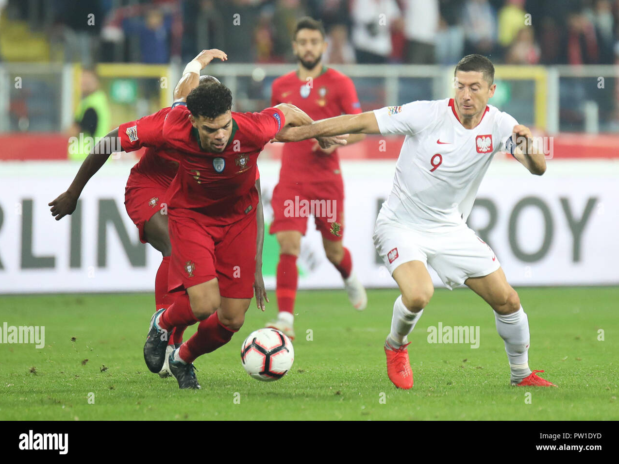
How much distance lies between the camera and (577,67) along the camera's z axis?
14.9 m

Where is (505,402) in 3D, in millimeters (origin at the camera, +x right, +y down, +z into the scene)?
(1130, 983, 5577)

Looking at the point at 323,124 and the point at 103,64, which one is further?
the point at 103,64

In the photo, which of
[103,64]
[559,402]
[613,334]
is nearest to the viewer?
[559,402]

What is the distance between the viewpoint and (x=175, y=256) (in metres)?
5.97

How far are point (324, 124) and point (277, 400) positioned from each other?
173 cm

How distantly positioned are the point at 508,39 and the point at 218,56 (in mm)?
10880

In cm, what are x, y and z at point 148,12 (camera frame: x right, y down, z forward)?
(-255, -348, 1536)

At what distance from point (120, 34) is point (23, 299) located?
5.73m

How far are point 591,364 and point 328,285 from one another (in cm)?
504

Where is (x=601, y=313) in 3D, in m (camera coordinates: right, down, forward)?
(3.02, 0.85, 10.01)

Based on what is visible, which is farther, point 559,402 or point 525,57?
point 525,57

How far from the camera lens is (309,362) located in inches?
287

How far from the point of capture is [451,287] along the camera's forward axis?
21.1 feet

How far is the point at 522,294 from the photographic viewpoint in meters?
11.5

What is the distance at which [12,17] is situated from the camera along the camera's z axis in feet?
54.3

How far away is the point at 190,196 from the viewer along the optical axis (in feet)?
19.9

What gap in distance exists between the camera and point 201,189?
5.98 meters

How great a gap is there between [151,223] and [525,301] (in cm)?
547

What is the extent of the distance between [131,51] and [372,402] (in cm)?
1071

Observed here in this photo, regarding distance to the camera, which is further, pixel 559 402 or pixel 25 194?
pixel 25 194

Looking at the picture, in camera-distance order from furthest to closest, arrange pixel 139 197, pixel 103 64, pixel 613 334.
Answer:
1. pixel 103 64
2. pixel 613 334
3. pixel 139 197

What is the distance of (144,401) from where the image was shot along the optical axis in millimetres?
5677
